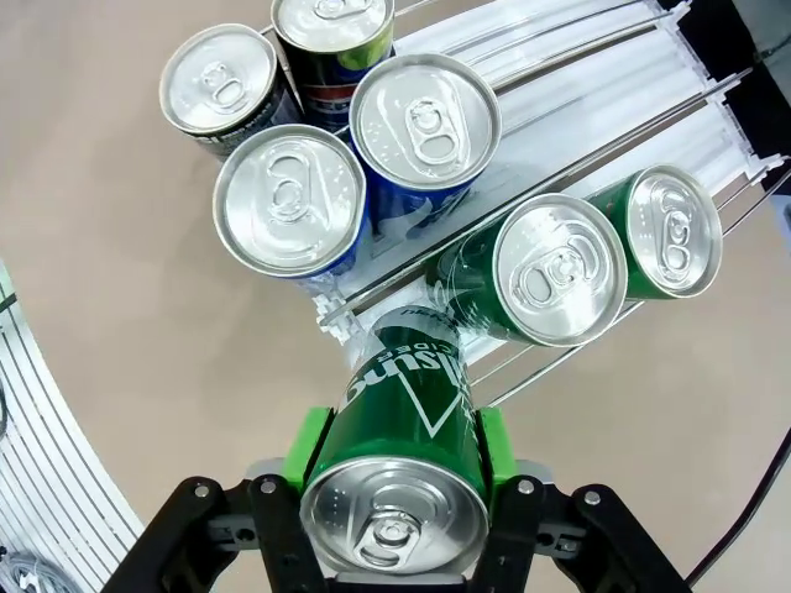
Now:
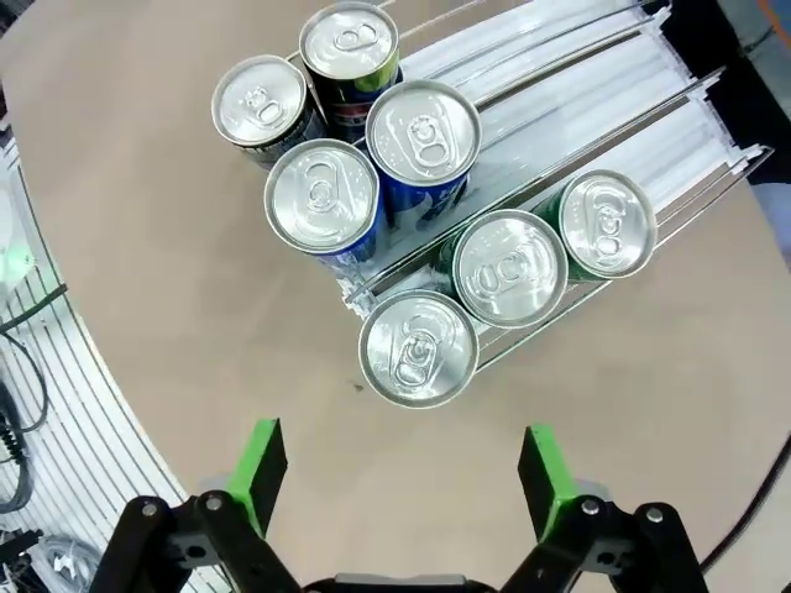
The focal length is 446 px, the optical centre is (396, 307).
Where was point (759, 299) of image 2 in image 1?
[773, 320]
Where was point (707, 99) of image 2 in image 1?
[725, 103]
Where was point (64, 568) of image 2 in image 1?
[30, 586]
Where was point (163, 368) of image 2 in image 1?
[117, 391]
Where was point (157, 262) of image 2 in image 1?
[110, 270]
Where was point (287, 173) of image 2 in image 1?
[245, 168]
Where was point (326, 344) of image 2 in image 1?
[299, 369]
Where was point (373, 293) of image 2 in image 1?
[354, 312]
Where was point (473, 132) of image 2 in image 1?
[490, 122]
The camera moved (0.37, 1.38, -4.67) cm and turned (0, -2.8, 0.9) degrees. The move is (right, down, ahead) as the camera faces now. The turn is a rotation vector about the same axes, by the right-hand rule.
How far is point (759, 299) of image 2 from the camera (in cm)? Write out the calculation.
In image 1: (773, 320)
Lens distortion: too large to triangulate
Estimated depth ≈ 32.4 cm
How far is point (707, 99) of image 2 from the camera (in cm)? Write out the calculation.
In image 1: (725, 103)
Lens distortion: too large to triangulate
Estimated depth ≈ 31.2 cm
